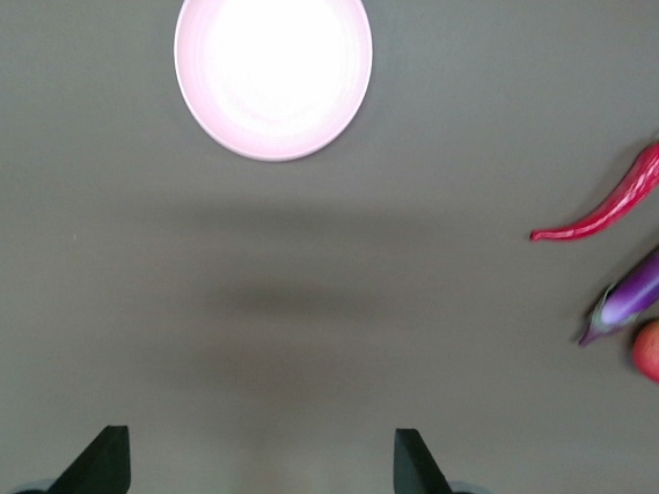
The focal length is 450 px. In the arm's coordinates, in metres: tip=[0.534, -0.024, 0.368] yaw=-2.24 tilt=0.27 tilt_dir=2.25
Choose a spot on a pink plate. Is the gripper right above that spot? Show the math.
Pink plate: at (272, 66)
Going straight down, the gripper lands at: (301, 209)
Gap right in the image ≈ -0.028 m
Gap up in the image ≈ 0.151 m
Image right, in the arm's axes = (cos(yaw), sin(yaw)) = (cos(-2.24), sin(-2.24)) = (-0.620, -0.784)
Image up, in the arm's axes = (-sin(yaw), cos(yaw)) = (0.784, -0.620)
Move = gap right × image right + gap up × image up = -0.028 × (-0.620, -0.784) + 0.151 × (0.784, -0.620) = (0.136, -0.072) m
Target = tip + move = (0.534, -0.024) + (0.136, -0.072) = (0.670, -0.096) m
Distance to move = √(0.136² + (-0.072)²) = 0.154 m
Lined up (within 0.02 m)? 0.154 ≥ 0.02, so no
